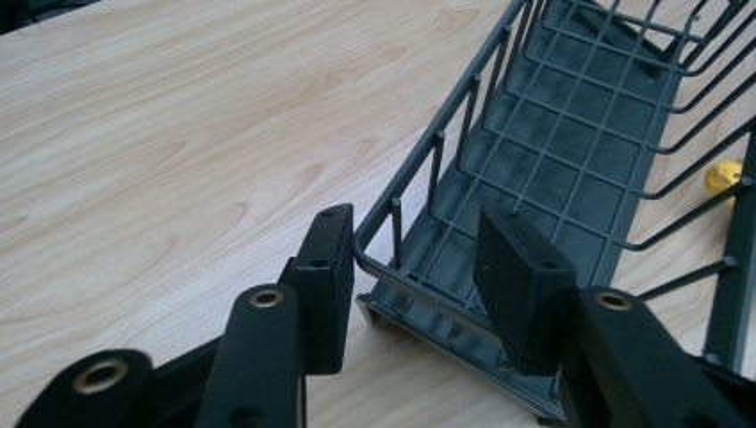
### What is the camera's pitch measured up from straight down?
approx. 26 deg

